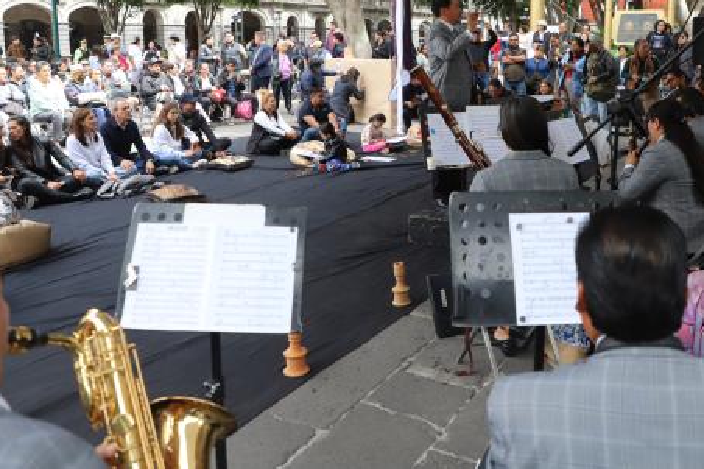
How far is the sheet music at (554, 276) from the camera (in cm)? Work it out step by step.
Edge pixels: (549, 212), (549, 326)
True size ≈ 34.6 cm
Size in pixels = 326 - 212 = 114 px
Focal length ≈ 660 px
Depth = focal length · true size / size in pixels = 660 · 34.6 / 114 = 200.3 cm
